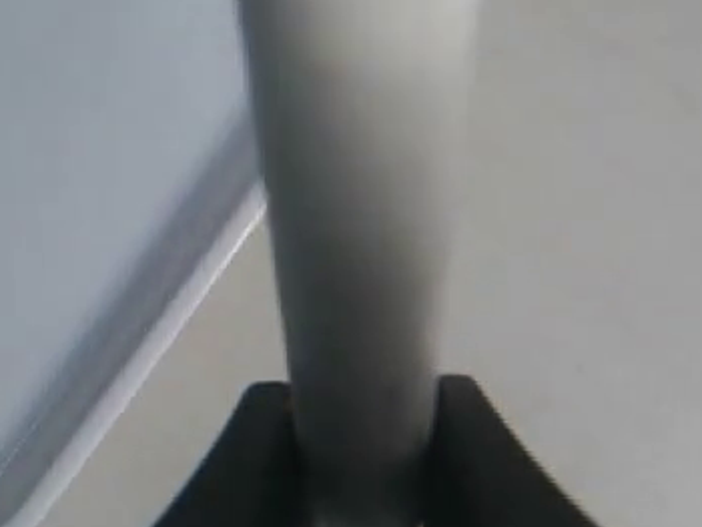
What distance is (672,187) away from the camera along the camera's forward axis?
25.5 centimetres

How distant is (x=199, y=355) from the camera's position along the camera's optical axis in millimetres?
271

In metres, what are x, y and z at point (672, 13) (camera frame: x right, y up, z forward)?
(0.080, 0.062, 0.243)

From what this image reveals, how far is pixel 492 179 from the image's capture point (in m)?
0.256

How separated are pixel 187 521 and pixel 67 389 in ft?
0.654

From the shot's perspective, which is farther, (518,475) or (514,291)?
(514,291)

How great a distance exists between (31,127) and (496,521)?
0.670ft

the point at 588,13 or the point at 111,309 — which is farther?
the point at 111,309

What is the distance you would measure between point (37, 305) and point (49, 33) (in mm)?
74

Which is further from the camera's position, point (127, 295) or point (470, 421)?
point (127, 295)

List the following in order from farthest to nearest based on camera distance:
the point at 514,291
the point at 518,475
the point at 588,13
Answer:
the point at 514,291 > the point at 588,13 > the point at 518,475

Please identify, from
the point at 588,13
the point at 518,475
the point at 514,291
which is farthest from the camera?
the point at 514,291

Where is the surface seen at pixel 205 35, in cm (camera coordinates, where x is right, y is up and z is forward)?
(-3.7, 5.8, 24.8)

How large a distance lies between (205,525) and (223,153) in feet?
0.584

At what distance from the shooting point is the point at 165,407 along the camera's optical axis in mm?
276

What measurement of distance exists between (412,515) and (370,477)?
1.3 cm

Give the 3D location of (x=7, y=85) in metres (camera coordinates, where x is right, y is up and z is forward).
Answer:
(-0.089, 0.046, 0.254)

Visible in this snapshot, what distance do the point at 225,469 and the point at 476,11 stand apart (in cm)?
17.6

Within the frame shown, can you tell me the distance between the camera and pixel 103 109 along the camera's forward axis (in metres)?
0.255

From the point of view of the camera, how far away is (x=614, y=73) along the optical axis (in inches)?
9.74

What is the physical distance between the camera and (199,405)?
0.275 meters

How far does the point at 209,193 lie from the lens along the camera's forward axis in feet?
0.848

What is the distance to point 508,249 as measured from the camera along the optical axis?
0.261m
